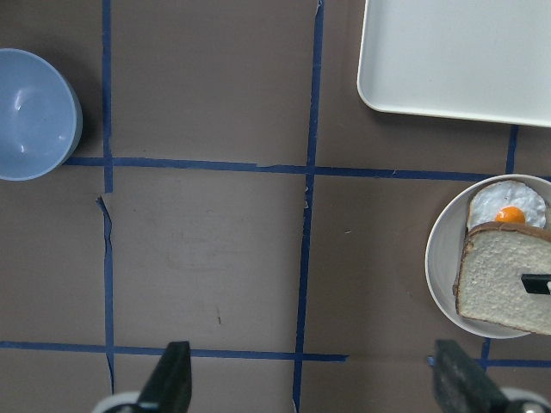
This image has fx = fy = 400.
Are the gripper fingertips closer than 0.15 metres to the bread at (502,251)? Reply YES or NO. NO.
